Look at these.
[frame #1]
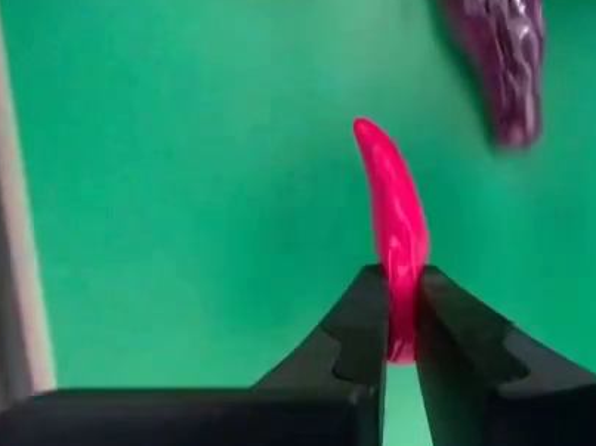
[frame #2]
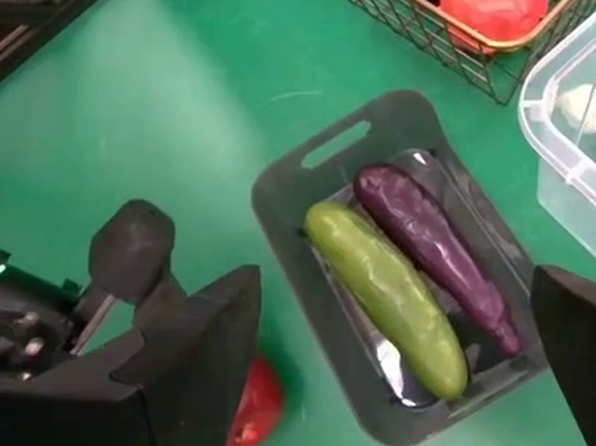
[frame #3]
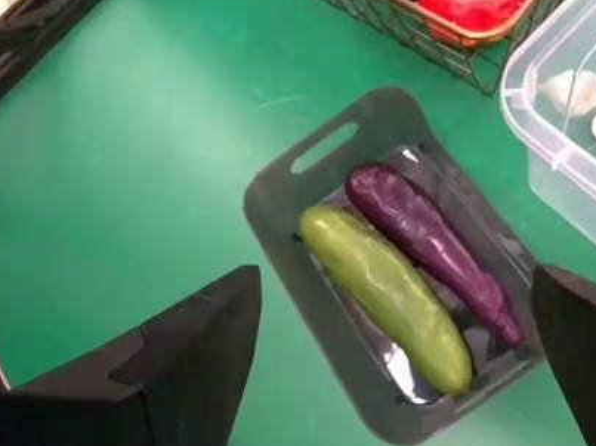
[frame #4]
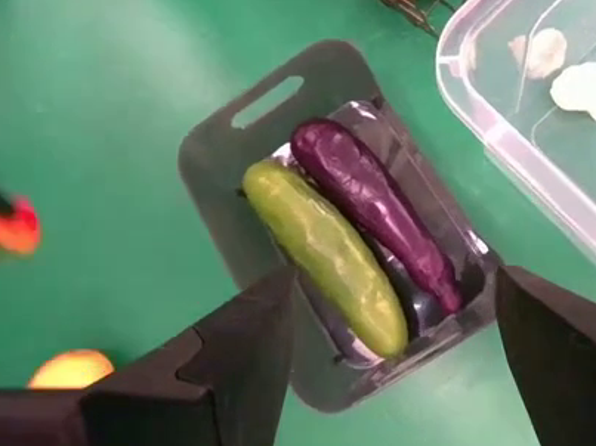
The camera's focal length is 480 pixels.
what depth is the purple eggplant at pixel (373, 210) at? 32.0 centimetres
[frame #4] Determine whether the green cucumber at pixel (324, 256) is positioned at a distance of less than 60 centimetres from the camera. Yes
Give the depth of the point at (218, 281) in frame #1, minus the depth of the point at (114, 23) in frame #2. -41.3 centimetres
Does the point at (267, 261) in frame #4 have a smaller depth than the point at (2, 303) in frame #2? No
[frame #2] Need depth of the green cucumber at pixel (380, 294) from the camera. 32.2 centimetres
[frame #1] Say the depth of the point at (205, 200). 14.1 centimetres
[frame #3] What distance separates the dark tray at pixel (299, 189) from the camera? 36.3 centimetres
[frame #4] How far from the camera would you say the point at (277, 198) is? 33.5 centimetres
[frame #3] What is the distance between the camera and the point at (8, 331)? 49.9 centimetres
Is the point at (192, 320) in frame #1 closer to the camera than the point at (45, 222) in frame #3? Yes
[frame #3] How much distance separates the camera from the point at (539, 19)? 36.6 centimetres
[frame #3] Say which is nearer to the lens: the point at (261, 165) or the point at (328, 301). The point at (328, 301)
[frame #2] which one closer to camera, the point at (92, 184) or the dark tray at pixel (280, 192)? The dark tray at pixel (280, 192)
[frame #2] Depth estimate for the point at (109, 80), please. 53.3 centimetres
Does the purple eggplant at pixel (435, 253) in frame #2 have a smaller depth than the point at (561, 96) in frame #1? No
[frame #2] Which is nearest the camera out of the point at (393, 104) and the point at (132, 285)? The point at (132, 285)
